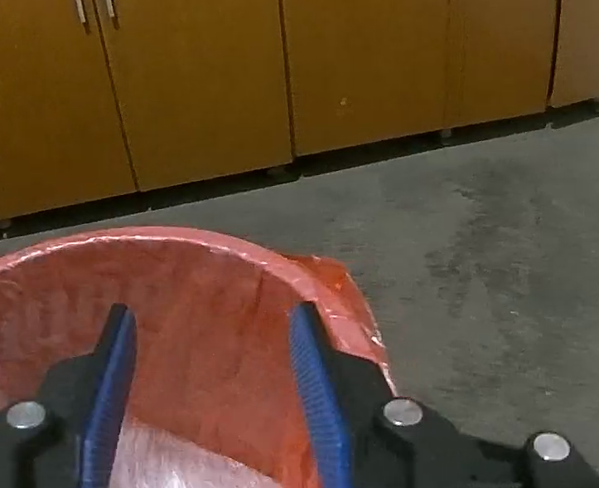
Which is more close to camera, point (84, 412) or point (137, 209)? Point (84, 412).
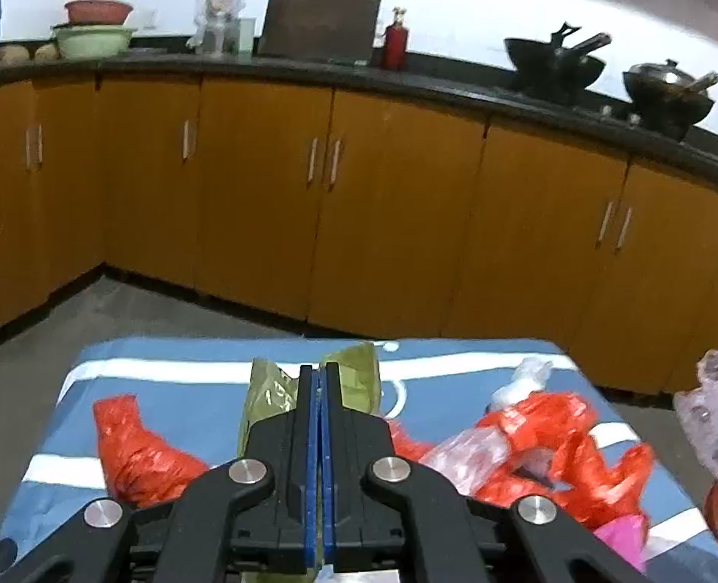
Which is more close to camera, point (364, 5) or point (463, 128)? Point (463, 128).
